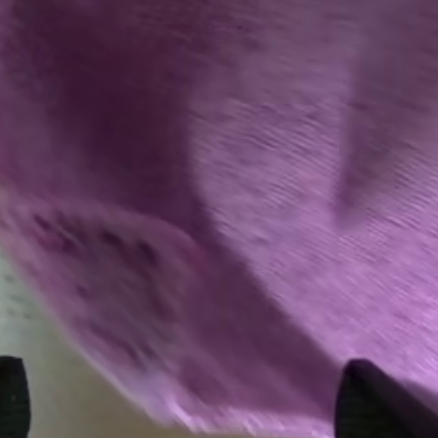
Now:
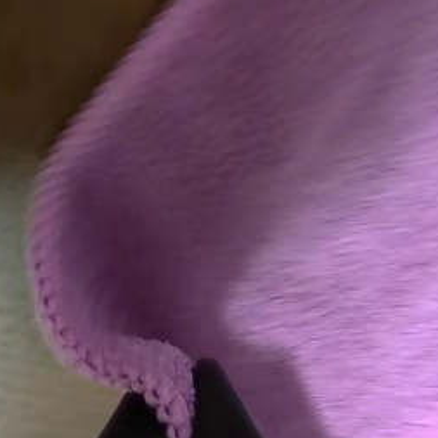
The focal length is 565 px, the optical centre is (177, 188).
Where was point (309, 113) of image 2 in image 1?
out of view
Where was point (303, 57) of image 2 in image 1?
out of view
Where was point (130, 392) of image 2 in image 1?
on the gripper
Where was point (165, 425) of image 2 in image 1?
on the gripper
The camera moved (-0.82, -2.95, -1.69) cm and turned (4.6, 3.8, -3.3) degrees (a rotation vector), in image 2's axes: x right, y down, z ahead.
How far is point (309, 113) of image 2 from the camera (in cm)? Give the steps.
Match in image 1: out of view, so can't triangulate
Depth by eye ~ 10.3 cm
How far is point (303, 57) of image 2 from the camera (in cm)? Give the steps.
Match in image 1: out of view, so can't triangulate
Depth by eye ~ 9.8 cm
